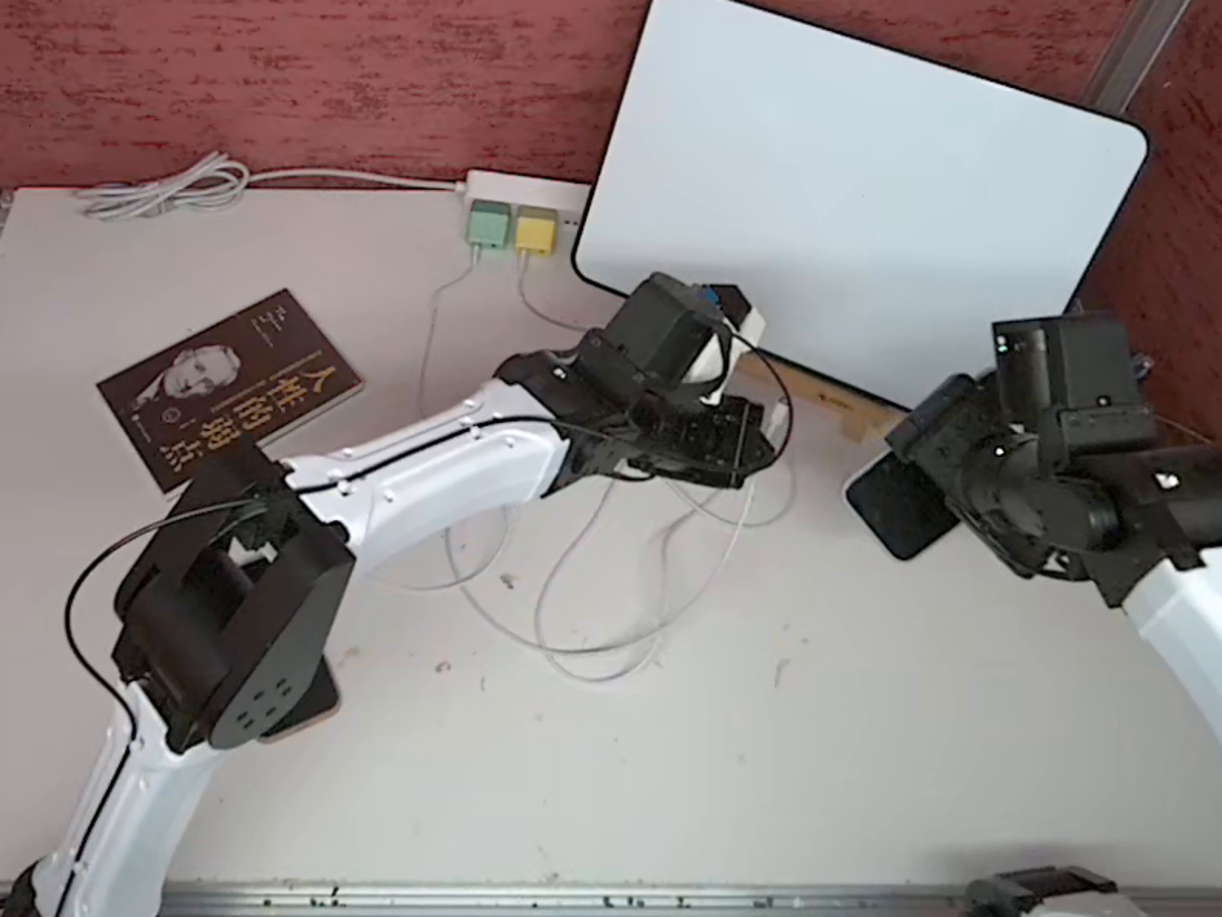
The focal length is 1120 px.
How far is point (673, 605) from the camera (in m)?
0.930
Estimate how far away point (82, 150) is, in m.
1.220
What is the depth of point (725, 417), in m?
0.792
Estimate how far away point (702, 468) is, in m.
0.794
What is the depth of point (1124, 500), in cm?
52.2
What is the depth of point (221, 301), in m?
1.134
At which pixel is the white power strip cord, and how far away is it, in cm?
(207, 182), 121.7 cm
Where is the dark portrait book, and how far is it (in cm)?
(272, 346), 108.9 cm
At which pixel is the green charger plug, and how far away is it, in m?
(488, 221), 1.182 m
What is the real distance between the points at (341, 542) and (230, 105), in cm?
74.3
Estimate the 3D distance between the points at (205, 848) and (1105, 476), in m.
0.641
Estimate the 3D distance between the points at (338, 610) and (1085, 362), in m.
0.403
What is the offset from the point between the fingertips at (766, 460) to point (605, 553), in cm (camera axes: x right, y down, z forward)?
-11.4, 9.2, 8.7
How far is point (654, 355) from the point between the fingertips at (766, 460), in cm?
22.1
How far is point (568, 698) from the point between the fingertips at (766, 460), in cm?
24.7
